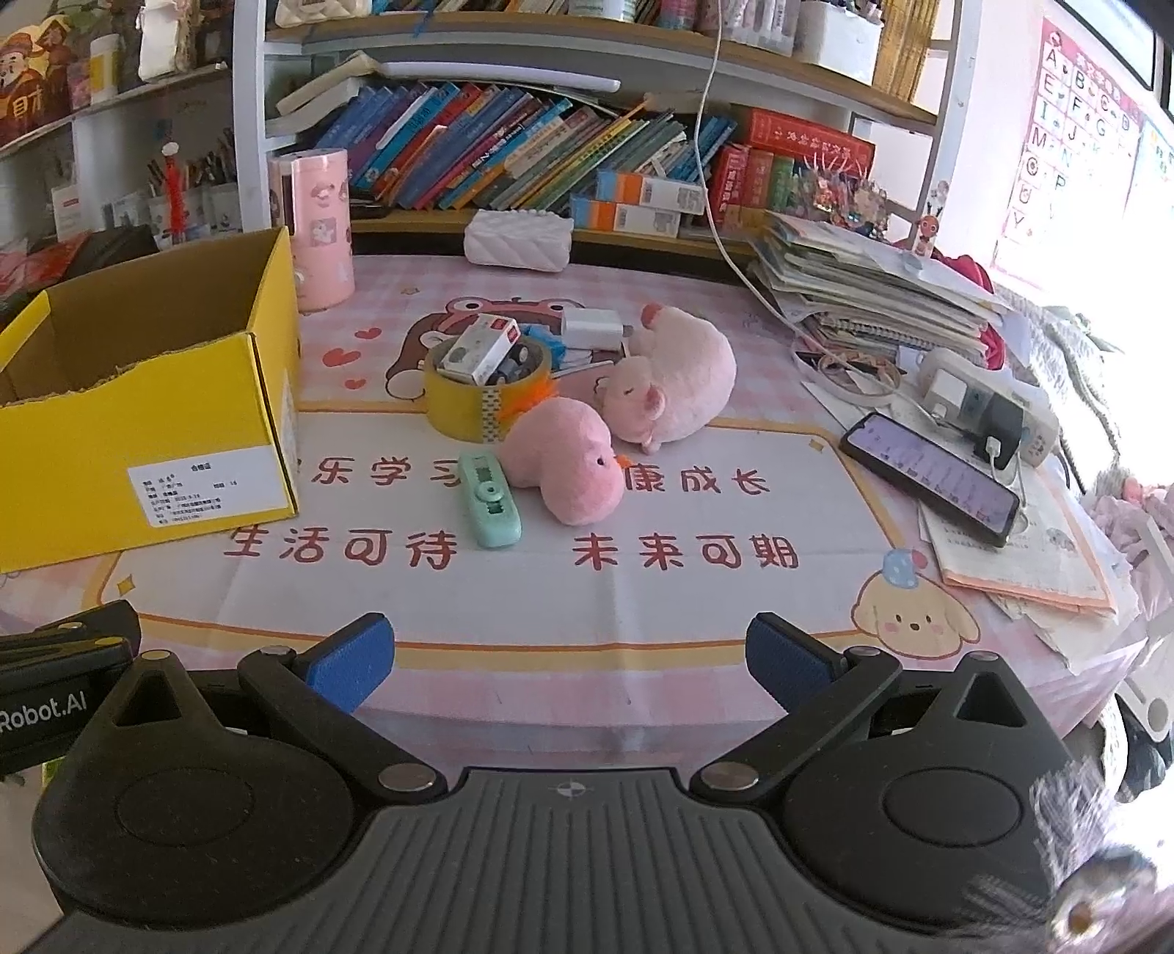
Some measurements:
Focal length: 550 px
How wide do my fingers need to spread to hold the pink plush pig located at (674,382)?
76 millimetres.
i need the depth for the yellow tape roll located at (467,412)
345 millimetres.
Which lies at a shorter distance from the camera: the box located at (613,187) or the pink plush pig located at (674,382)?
The pink plush pig.
